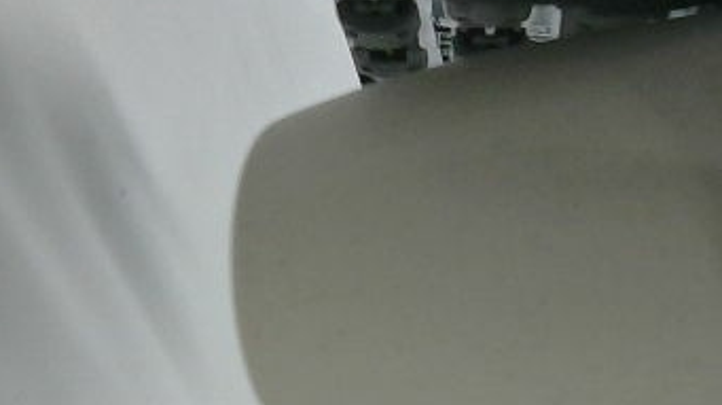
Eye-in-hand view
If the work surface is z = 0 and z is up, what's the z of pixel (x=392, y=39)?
around 11.3 cm

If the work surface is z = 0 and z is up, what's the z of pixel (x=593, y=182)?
around 14.5 cm

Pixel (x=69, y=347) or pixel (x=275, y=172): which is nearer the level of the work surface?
pixel (x=69, y=347)

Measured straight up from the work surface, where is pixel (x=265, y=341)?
around 9.7 cm

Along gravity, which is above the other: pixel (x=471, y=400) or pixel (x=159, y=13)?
pixel (x=471, y=400)

